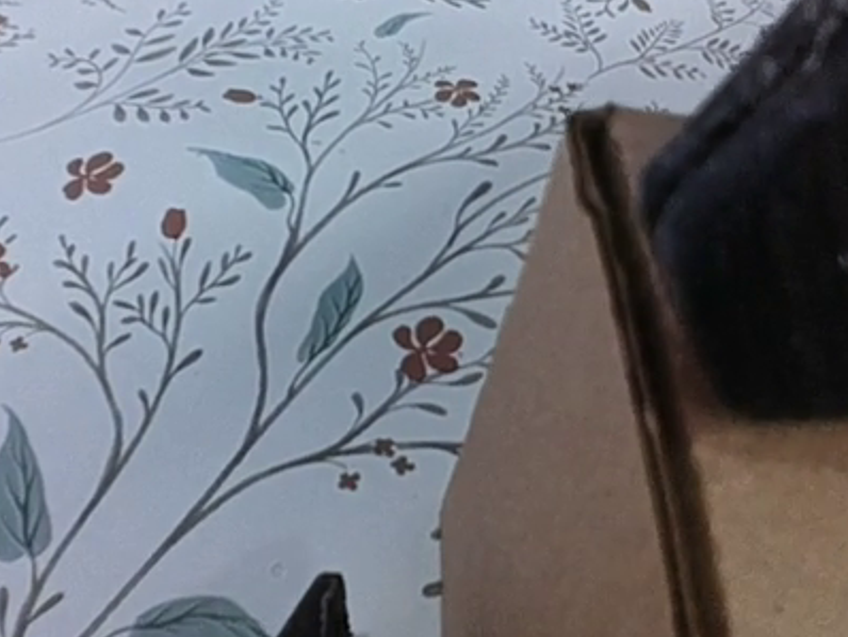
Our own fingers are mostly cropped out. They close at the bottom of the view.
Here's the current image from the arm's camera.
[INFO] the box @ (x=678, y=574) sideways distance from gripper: 14 mm to the right.
